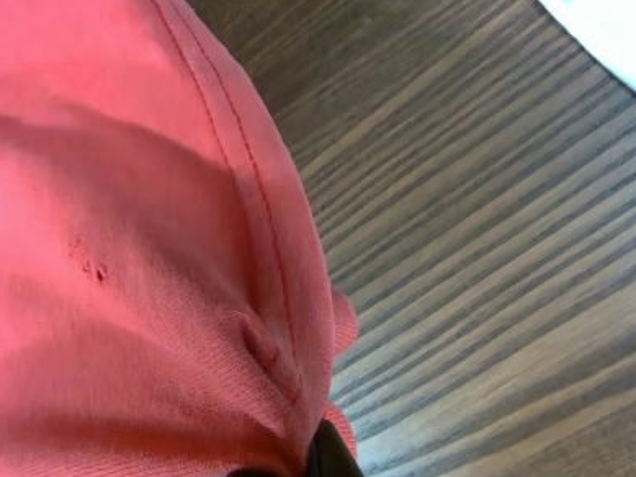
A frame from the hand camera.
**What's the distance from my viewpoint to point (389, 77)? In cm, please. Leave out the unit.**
18.9

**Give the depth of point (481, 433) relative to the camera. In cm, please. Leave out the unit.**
21.4

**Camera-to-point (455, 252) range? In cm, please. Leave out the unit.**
20.0

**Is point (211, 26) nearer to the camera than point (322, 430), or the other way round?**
point (322, 430)

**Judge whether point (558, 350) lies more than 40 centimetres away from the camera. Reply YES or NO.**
NO

